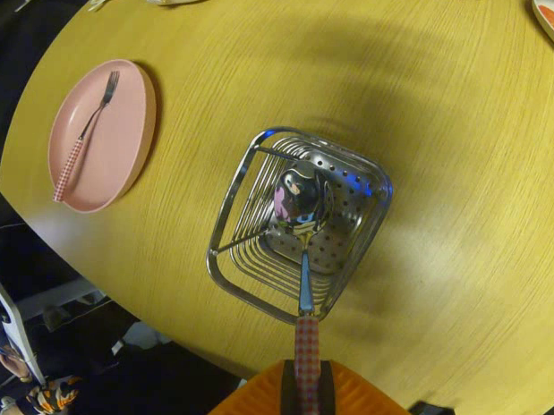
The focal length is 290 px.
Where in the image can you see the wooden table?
[518, 213]

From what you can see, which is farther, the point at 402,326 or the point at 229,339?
the point at 229,339

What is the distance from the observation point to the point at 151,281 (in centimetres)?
30.0

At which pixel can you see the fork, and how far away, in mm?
(80, 142), 316 mm

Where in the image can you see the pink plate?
(117,149)

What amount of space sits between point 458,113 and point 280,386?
247 millimetres

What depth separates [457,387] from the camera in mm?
193

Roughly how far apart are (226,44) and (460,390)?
1.525 ft

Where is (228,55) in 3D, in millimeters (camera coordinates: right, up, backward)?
(-52, 175, -253)

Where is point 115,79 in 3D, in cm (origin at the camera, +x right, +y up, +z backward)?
(-20.2, 19.0, -28.8)

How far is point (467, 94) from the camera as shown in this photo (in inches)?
7.50

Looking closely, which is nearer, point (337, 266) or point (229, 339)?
point (337, 266)

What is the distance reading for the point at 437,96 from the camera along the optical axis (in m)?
0.199

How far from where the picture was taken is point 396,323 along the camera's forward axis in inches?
8.39

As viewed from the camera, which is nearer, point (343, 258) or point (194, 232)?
point (343, 258)

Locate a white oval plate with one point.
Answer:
(551, 20)

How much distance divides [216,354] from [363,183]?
258mm

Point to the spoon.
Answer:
(305, 276)

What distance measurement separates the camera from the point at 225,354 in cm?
27.9

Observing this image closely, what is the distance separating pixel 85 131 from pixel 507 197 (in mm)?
464

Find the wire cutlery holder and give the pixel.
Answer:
(242, 213)

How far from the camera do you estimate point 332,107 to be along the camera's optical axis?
22.5 cm

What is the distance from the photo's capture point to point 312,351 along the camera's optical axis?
116 mm
